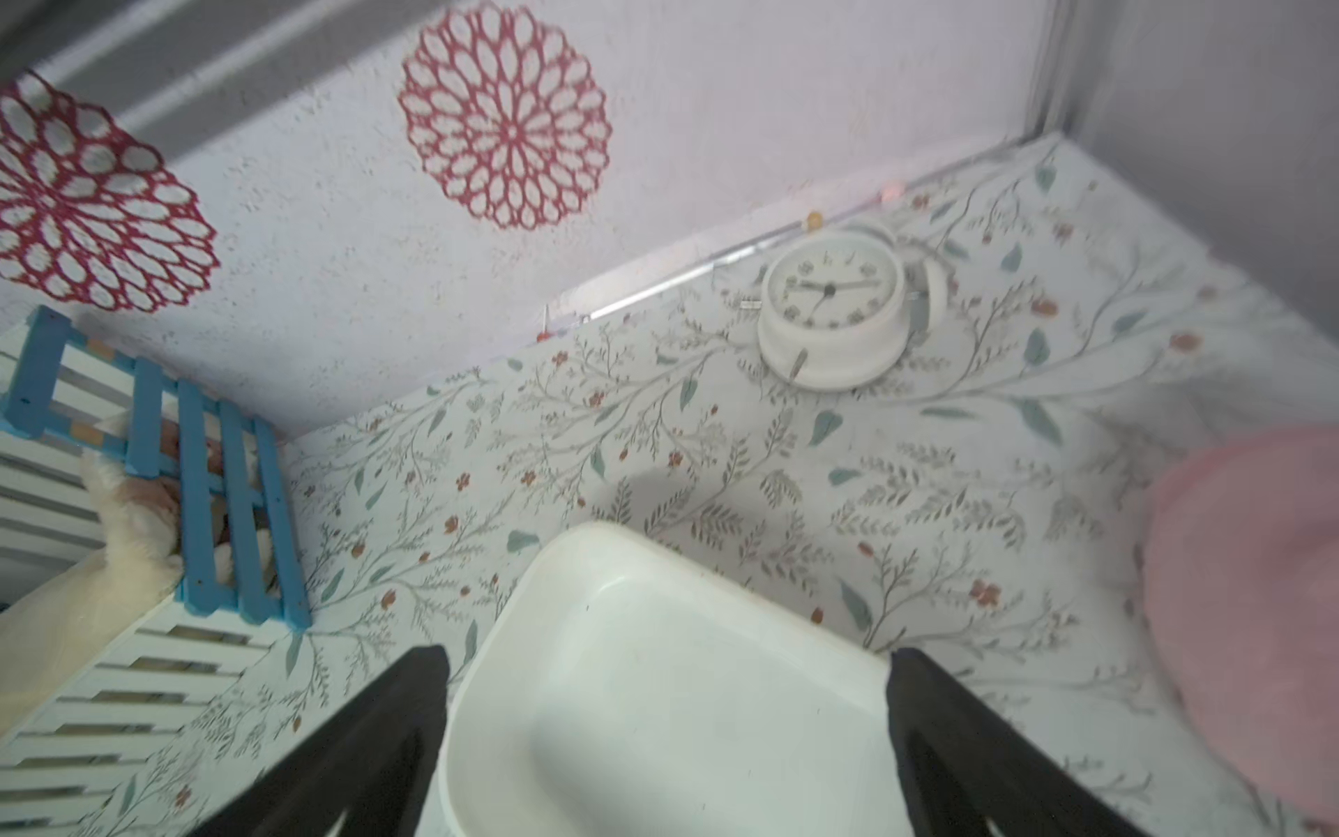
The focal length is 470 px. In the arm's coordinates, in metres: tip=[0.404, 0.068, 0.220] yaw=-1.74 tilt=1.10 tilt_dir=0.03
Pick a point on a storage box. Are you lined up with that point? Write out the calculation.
Storage box: pixel (652, 724)
Spot straight below the gripper: (799, 726)
Error right in the image ≈ -0.088 m
Error up in the image ≈ 0.001 m
Image right, in the arm's axes = (cos(yaw), sin(yaw)) = (cos(-1.74), sin(-1.74)) = (-0.168, -0.986)
Image up, in the arm's axes = (-sin(yaw), cos(yaw)) = (0.986, -0.168)
Move = error right × image right + error up × image up = -0.088 × (-0.168, -0.986) + 0.001 × (0.986, -0.168) = (0.016, 0.087) m
Target = tip + move = (0.404, 0.068) + (0.016, 0.087) = (0.420, 0.155) m
Distance to move = √(0.016² + 0.087²) = 0.088 m
Lined up (within 0.02 m)? 0.088 ≥ 0.02, so no
